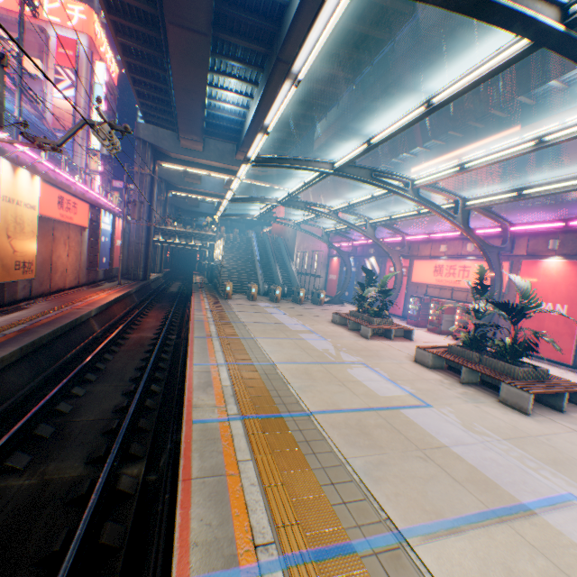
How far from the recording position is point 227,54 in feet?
57.7

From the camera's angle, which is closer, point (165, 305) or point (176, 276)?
point (165, 305)

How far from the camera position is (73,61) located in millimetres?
43188

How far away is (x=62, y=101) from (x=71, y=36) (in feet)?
32.9

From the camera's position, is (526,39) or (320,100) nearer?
(526,39)

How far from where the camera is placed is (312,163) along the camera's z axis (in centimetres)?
1053

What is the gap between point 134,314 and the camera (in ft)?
58.3

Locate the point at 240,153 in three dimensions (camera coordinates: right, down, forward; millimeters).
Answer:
(-4880, -13636, 29188)

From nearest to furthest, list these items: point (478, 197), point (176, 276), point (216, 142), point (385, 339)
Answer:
point (478, 197) → point (385, 339) → point (216, 142) → point (176, 276)

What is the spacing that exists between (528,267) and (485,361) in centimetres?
777

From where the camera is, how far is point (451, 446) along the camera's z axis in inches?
212

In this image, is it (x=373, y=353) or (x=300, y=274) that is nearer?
(x=373, y=353)

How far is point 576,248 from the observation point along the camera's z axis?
12.1 meters

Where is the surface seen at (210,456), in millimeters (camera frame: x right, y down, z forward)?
(-1207, 2602, 4465)

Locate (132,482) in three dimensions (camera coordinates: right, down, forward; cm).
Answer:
(-284, 353, 524)

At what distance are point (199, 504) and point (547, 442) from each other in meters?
6.89

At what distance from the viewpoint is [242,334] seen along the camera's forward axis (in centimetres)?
1210

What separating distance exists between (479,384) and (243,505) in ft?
27.9

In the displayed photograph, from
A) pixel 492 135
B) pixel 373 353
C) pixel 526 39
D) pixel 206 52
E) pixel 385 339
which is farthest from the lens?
pixel 492 135

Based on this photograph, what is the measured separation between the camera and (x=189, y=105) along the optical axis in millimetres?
20875

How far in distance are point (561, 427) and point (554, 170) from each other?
125ft

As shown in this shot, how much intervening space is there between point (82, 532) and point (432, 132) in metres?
26.1

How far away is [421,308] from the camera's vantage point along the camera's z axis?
1873 cm
